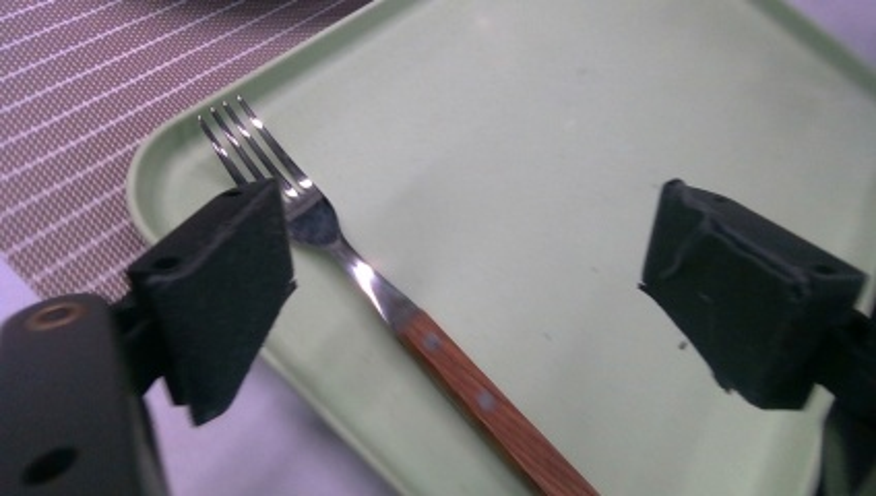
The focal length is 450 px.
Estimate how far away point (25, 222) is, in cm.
15.1
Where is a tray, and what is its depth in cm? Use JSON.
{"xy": [490, 125], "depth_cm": 21.1}
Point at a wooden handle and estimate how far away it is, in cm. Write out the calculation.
Position in the image: (523, 447)
Opposite edges: (479, 429), (508, 402)
Size in pixels = sqrt((508 - 479)**2 + (429 - 402)**2) = 40 px
Physical size ~ 1.3 cm
Depth = focal length * physical size / size in pixels = 450 * 1.3 / 40 = 14.6 cm
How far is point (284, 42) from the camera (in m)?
0.20
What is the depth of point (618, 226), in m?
0.21
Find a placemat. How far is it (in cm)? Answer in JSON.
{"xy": [110, 63], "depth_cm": 17.9}
